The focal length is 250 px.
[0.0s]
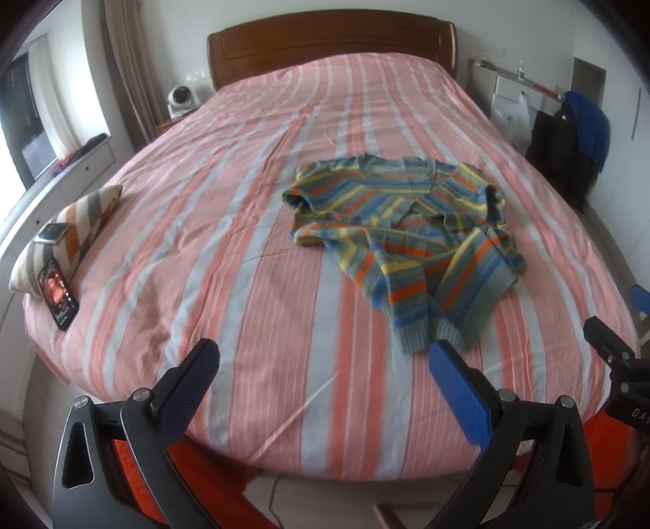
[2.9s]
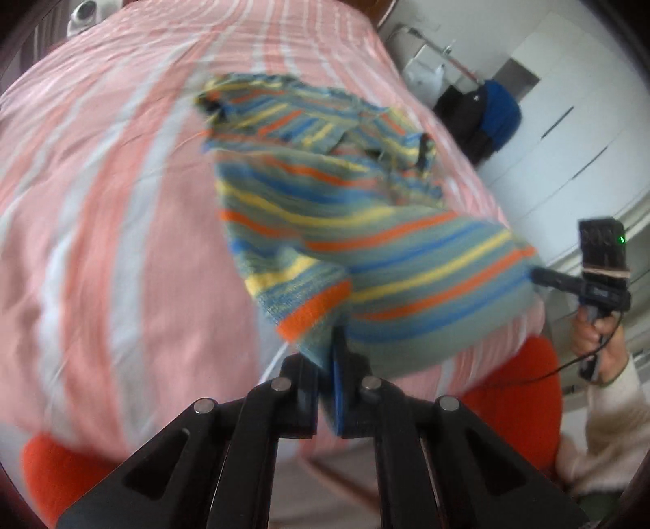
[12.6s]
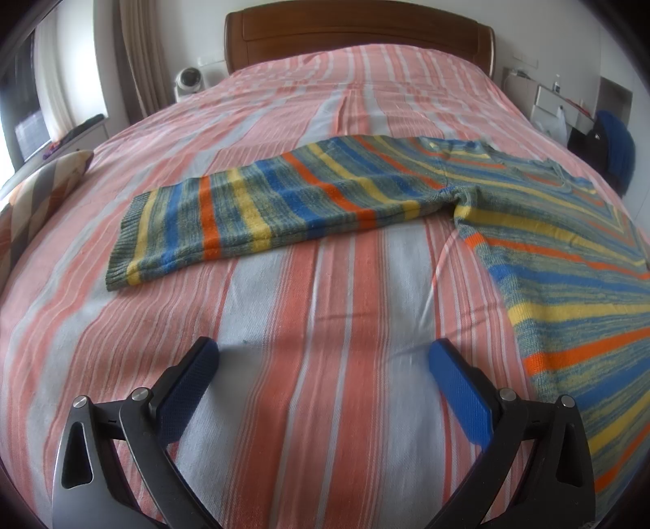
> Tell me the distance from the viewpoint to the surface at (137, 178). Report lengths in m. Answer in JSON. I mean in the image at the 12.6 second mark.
{"answer_m": 0.215}
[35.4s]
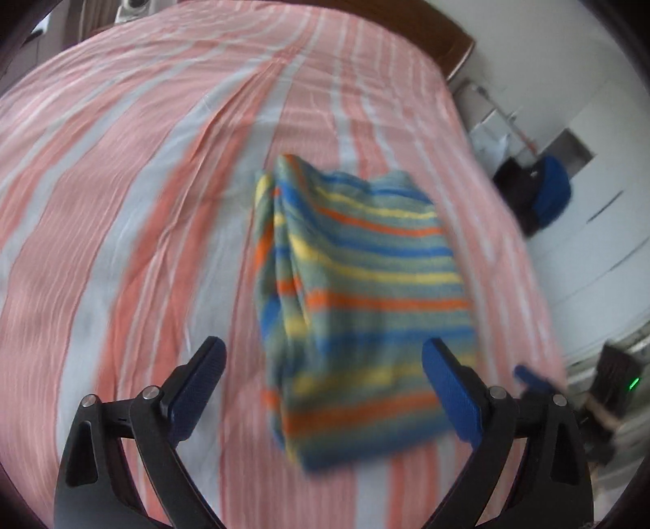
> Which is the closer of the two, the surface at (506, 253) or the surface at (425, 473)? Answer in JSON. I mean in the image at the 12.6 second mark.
{"answer": "surface at (425, 473)"}
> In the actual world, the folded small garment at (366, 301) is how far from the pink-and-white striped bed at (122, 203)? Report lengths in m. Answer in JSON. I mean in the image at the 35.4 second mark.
{"answer_m": 0.204}
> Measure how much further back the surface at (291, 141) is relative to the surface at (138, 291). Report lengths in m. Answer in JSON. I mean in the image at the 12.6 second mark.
{"answer_m": 0.115}
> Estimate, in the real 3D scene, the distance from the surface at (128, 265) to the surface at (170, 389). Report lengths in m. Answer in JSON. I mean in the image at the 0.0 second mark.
{"answer_m": 0.397}
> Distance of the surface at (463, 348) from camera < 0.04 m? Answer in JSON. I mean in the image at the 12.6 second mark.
{"answer": false}
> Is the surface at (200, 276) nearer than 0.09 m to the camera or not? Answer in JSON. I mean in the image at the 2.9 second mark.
{"answer": false}
